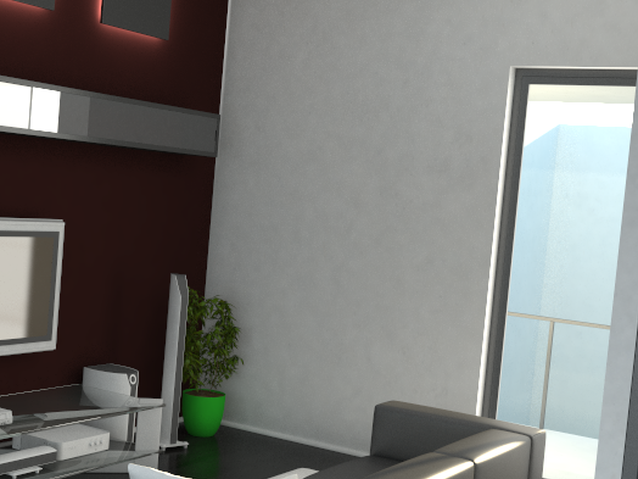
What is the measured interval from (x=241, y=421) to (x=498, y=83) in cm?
308

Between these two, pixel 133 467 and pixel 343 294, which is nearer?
pixel 133 467

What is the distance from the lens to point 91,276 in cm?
706

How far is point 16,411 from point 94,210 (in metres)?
1.56

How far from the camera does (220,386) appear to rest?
305 inches

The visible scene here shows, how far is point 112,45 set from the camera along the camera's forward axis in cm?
703

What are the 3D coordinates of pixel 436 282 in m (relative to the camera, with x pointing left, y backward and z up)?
(-0.78, -7.22, -0.28)

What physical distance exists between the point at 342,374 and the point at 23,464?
2.55 meters

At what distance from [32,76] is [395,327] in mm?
2893

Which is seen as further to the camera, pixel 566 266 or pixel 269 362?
pixel 269 362

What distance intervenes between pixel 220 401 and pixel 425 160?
222 centimetres

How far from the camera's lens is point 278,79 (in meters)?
7.85

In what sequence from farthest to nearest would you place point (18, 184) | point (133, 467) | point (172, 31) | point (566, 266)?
1. point (172, 31)
2. point (566, 266)
3. point (18, 184)
4. point (133, 467)

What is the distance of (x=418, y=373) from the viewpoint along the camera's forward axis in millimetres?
7281

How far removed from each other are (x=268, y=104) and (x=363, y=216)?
114 cm

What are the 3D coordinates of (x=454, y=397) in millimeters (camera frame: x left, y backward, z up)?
(-894, -7146, -1045)

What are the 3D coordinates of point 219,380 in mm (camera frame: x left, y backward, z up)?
(700, -7567, -995)

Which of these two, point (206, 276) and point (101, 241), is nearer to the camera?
point (101, 241)

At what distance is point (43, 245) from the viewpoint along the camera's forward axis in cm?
638

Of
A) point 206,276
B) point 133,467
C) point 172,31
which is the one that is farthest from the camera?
point 206,276

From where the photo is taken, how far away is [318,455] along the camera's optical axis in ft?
24.3

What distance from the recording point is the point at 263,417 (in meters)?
7.91

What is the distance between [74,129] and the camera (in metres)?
6.37
